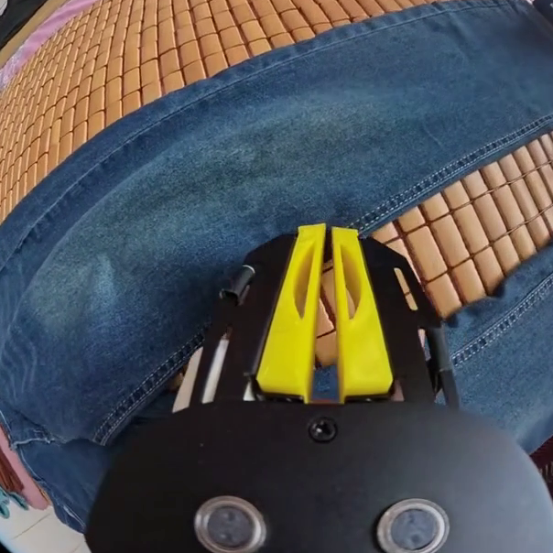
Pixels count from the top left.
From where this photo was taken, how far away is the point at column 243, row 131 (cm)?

17.7 centimeters.

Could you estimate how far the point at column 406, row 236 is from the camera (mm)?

173 millimeters.

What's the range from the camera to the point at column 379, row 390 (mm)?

63 millimeters.

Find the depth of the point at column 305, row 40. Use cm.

17.7 centimeters.

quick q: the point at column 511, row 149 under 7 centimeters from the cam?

Nope.

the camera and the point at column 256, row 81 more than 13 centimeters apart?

Yep.

